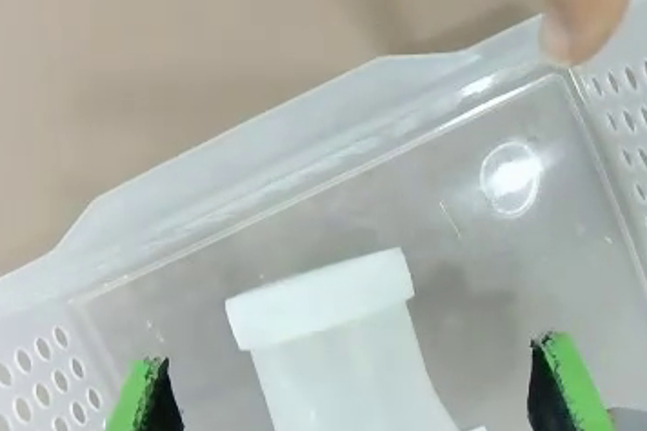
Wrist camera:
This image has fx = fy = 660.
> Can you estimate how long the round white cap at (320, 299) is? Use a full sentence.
The span of the round white cap at (320, 299) along its longest direction is 48mm.
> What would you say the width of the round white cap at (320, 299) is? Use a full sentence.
The span of the round white cap at (320, 299) from edge to edge is 15mm.
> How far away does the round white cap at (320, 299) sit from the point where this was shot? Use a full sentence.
The camera's distance to the round white cap at (320, 299) comes out to 158mm.
